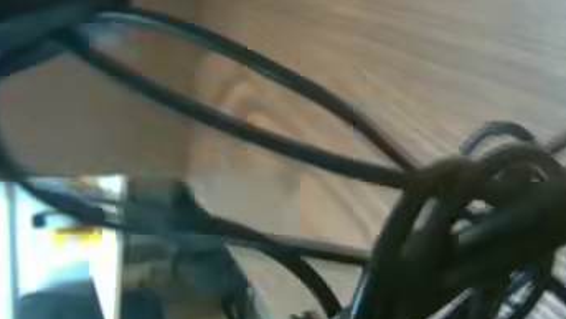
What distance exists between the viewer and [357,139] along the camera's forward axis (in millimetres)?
416

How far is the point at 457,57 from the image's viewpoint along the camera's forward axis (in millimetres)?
315

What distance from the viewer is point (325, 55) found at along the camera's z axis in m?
0.46

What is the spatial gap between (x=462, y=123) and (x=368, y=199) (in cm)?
11.4

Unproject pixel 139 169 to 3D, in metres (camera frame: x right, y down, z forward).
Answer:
(-0.205, 0.014, 0.808)

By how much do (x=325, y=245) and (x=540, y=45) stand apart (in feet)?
0.86

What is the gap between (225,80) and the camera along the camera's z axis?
66.8 cm

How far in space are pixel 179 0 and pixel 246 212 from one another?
30.3 cm

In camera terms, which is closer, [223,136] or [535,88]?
[535,88]

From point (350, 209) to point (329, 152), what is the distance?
0.171 feet

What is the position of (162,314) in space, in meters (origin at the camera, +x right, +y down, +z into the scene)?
(-0.507, 0.666, 2.368)

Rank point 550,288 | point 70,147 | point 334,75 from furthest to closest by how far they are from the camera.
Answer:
1. point 70,147
2. point 334,75
3. point 550,288

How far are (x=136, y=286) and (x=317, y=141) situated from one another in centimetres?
215.7

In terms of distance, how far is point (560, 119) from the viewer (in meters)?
0.25

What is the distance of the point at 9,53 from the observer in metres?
0.10

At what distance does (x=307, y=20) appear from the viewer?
1.576 feet

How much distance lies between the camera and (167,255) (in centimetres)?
248.4

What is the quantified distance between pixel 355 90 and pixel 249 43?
217mm

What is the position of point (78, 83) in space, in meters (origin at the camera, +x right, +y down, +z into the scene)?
(-0.259, -0.098, 0.722)

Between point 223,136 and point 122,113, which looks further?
point 122,113

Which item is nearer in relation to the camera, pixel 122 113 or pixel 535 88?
pixel 535 88

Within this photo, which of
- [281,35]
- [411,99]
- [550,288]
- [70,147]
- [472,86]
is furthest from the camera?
[70,147]

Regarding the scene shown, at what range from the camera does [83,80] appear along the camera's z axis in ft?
2.37
